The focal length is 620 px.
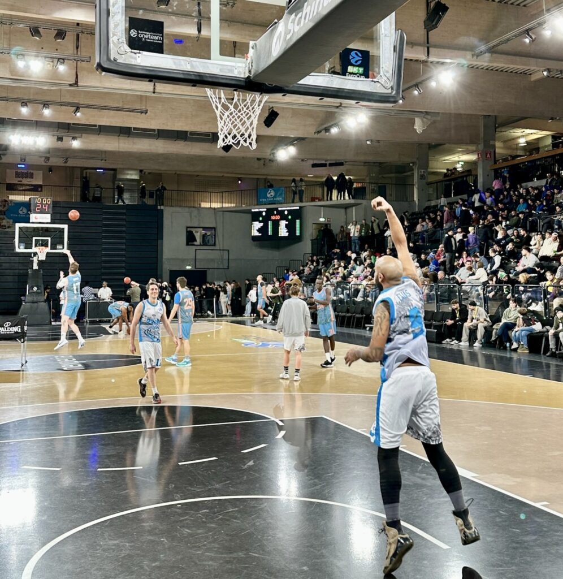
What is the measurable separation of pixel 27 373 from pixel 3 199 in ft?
83.1

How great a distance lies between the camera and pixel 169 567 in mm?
3715

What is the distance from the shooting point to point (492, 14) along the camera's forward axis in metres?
16.1

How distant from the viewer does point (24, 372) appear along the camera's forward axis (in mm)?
11789

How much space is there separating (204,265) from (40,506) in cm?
3155

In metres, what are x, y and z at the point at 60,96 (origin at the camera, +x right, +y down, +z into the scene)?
(-8.07, -7.02, 22.44)

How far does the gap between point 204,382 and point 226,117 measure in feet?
16.0

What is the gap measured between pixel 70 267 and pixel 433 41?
1091cm

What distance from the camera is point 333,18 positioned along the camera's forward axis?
429 cm

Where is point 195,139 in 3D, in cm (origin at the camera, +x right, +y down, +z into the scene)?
(-419, -732, 3011)

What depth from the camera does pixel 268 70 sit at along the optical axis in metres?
5.68

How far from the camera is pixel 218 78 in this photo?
6199 mm

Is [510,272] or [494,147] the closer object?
[510,272]

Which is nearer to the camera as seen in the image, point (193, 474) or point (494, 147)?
point (193, 474)

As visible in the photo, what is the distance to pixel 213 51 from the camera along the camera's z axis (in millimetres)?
6426

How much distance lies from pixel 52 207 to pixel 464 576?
32.5m

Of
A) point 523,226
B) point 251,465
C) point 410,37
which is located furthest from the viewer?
point 523,226

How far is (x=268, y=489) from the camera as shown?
516cm

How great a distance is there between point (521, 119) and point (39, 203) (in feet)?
76.0

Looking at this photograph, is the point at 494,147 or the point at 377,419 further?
the point at 494,147

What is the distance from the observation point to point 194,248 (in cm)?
3581

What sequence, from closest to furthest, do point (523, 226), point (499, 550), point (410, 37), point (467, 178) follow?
point (499, 550) < point (410, 37) < point (523, 226) < point (467, 178)

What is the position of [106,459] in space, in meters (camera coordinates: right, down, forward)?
(-1.74, 1.69, 6.10)
